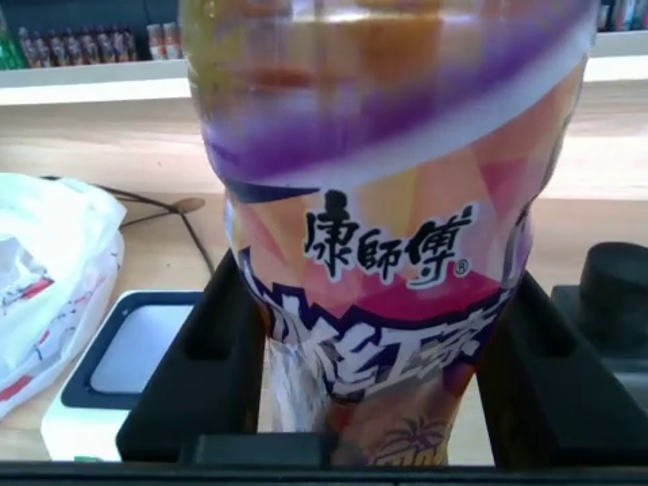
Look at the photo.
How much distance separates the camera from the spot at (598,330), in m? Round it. 0.19
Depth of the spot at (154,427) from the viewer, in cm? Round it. 7
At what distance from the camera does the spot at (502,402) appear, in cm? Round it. 9
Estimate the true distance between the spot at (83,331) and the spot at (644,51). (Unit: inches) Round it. 20
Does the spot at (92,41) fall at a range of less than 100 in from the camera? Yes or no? yes
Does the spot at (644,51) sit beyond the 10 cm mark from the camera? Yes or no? yes
